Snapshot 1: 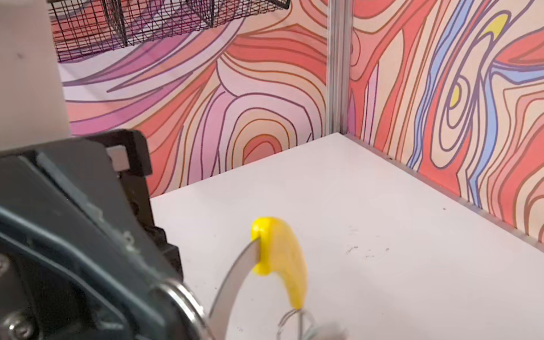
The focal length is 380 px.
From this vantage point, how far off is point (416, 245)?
54.1 centimeters
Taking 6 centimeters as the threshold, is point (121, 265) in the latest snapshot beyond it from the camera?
Yep
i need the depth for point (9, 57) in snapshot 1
12.3 centimeters
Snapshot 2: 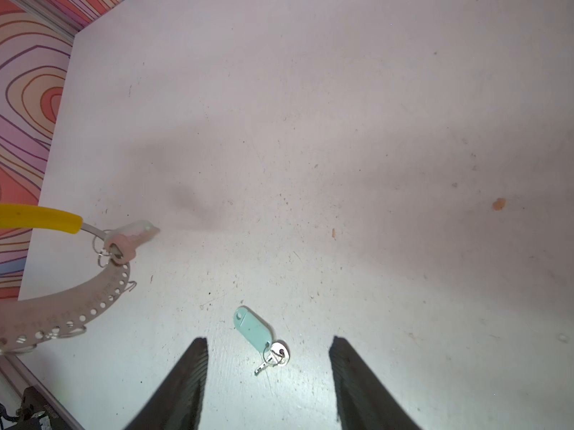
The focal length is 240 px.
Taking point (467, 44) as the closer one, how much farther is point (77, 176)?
24.4 centimeters
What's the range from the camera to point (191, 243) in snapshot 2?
28.3 centimeters
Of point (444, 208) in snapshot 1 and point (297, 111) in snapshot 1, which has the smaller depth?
Point (444, 208) in snapshot 1
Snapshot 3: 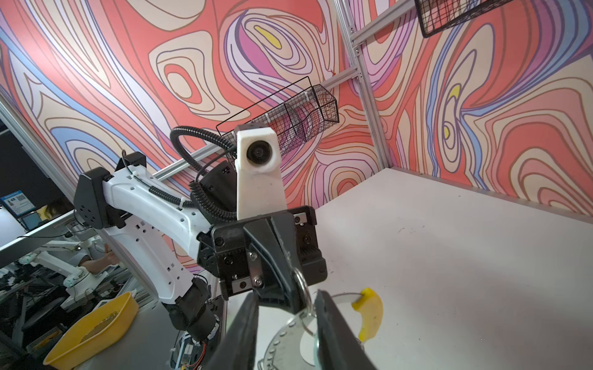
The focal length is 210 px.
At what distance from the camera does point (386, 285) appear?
42.1 centimeters
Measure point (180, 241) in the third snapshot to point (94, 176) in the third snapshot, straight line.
15.9 centimeters
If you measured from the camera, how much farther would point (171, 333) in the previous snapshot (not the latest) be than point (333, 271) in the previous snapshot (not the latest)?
6.6 centimeters
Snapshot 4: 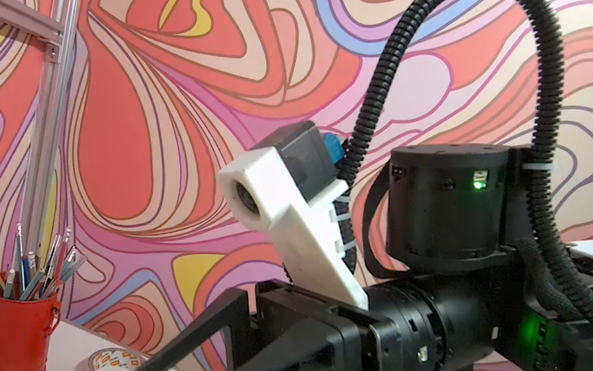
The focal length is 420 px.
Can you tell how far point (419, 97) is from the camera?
65.2 centimeters
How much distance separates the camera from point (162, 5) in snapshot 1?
62.7 centimeters
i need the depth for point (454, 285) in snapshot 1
47.1 centimeters
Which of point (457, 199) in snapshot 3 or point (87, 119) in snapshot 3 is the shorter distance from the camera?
Point (457, 199) in snapshot 3
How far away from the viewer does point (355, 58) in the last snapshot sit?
65.7 centimeters
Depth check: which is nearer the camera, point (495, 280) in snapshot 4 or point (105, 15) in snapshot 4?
Point (495, 280) in snapshot 4
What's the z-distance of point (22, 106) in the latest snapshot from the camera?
65.5 centimeters
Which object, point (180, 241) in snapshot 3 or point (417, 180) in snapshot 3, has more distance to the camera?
Point (417, 180) in snapshot 3
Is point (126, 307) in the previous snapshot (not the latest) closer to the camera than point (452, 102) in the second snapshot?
Nope
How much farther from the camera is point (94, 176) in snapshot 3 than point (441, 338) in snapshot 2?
13.6 centimeters
